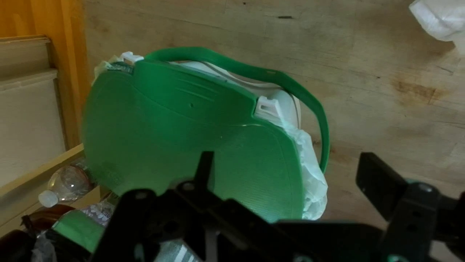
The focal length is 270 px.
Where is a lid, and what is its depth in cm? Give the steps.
Position in the image: (47, 197)
Edges: (43, 191), (52, 206)
Size in the image = √((52 - 43)² + (206 - 191)²) = 17 px
Actual size ≈ 2.9 cm
Depth = focal length · actual size / size in the image = 270 · 2.9 / 17 = 46.1 cm
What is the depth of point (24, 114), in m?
1.668
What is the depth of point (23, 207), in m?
0.771
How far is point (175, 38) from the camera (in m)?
0.470
